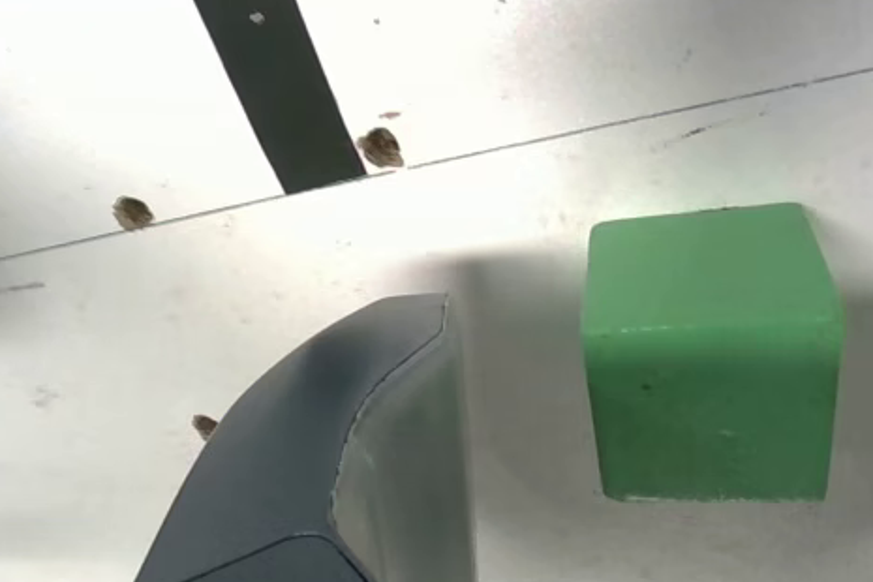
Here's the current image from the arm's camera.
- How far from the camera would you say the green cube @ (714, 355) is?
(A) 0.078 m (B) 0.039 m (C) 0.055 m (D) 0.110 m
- D
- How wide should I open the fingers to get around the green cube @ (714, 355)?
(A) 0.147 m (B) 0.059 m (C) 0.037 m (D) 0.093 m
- C
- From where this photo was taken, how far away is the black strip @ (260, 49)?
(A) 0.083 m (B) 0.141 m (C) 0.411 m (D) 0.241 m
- B
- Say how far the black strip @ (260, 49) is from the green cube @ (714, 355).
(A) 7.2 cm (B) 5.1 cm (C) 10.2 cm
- C
